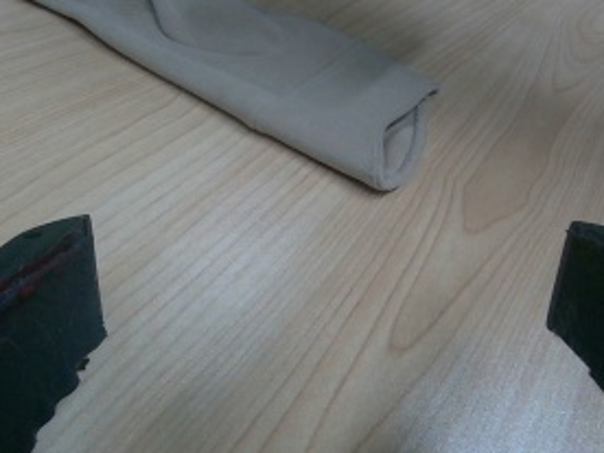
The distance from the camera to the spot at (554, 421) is 4.9 in.
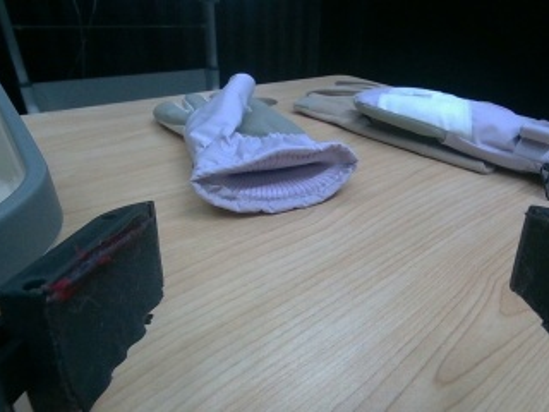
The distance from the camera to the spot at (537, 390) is 5.5 in.
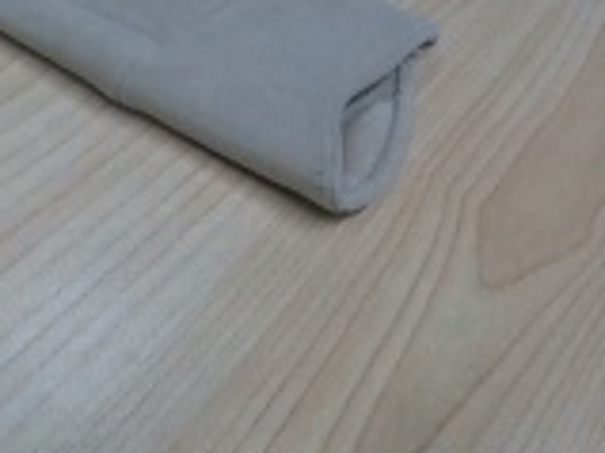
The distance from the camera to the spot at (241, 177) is 7.1 in.
